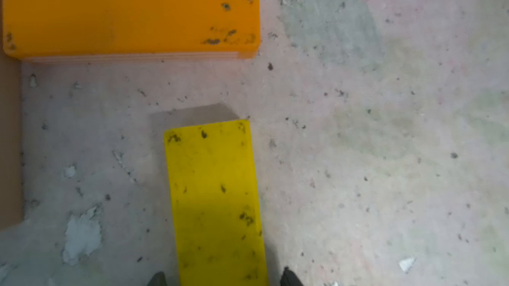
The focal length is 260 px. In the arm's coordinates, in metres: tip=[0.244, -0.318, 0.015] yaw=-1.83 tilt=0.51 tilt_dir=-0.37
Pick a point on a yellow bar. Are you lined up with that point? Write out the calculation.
Yellow bar: pixel (217, 202)
Going straight down, the gripper lands at: (223, 274)
Offset right in the image ≈ -0.003 m
Offset up in the image ≈ 0.028 m
Image right, in the arm's axes = (cos(yaw), sin(yaw)) = (cos(-1.83), sin(-1.83)) = (-0.256, -0.967)
Image up, in the arm's axes = (-sin(yaw), cos(yaw)) = (0.967, -0.256)
Move = offset right * image right + offset up * image up = -0.003 * (-0.256, -0.967) + 0.028 * (0.967, -0.256) = (0.028, -0.004) m
Target = tip + move = (0.244, -0.318) + (0.028, -0.004) = (0.272, -0.322) m
Length of the move = sqrt(0.028^2 + (-0.004)^2) = 0.028 m
Lined up (within 0.02 m)? 0.028 >= 0.02, so no
